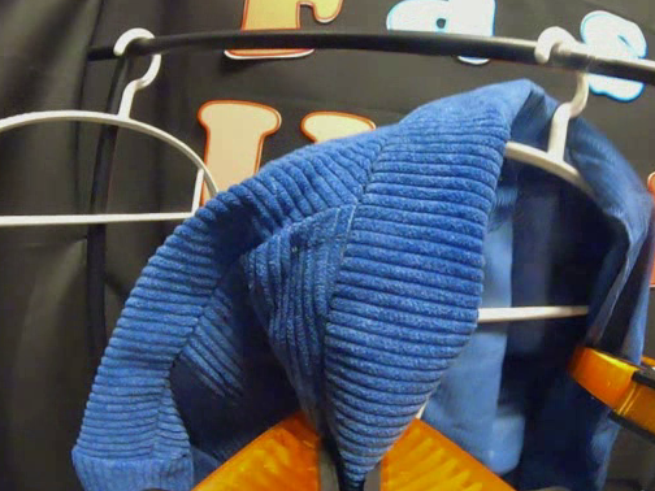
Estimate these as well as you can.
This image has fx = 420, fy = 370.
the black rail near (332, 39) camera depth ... 24.4 cm.
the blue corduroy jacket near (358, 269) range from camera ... 11.4 cm.
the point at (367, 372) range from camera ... 10.7 cm.
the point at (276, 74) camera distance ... 67.1 cm.
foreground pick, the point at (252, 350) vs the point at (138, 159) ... The point at (252, 350).
